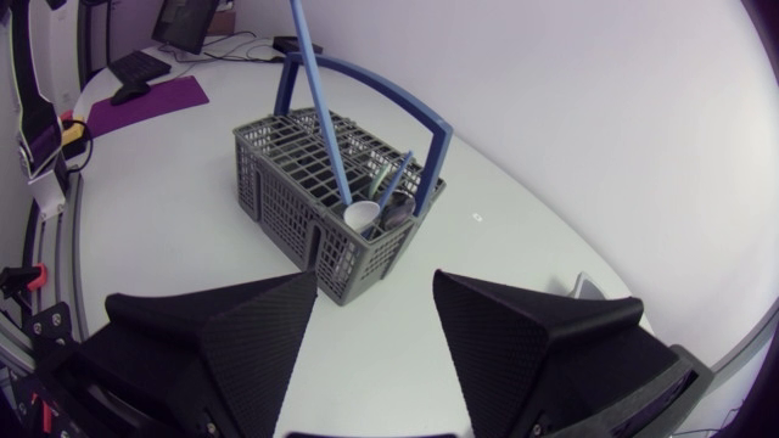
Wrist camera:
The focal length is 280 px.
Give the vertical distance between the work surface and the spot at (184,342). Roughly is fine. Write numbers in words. twenty-three centimetres
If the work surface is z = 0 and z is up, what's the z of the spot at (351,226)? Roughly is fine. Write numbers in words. twelve centimetres
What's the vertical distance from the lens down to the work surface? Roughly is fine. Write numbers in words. twenty-eight centimetres
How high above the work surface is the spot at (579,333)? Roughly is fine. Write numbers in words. twenty-five centimetres
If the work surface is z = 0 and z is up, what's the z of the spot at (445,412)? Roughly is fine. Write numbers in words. zero centimetres
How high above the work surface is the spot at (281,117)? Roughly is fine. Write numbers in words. twelve centimetres
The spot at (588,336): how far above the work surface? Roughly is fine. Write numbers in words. twenty-five centimetres
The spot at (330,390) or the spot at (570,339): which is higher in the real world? the spot at (570,339)
